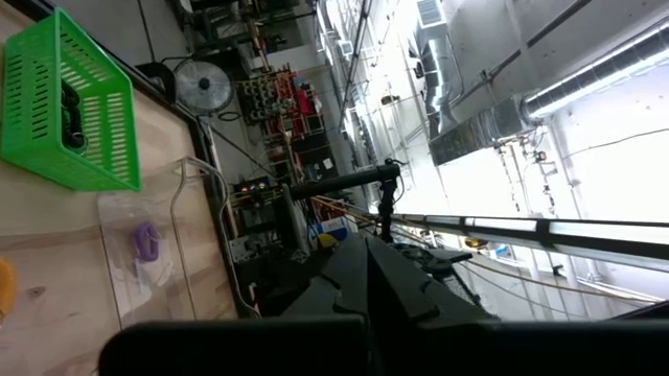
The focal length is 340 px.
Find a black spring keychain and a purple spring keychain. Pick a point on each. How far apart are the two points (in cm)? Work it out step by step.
Black spring keychain: at (70, 130), depth ~ 35.5 cm
Purple spring keychain: at (147, 236), depth ~ 45.5 cm
Difference across the image ~ 12.9 cm
Depth difference = 45.5 - 35.5 = 10.0 cm
Straight-line distance = sqrt(difference across the image**2 + depth difference**2) = sqrt(12.9**2 + 10.0**2) = 16.3 cm
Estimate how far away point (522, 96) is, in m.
2.461
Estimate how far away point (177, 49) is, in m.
3.116
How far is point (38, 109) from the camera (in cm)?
28.5
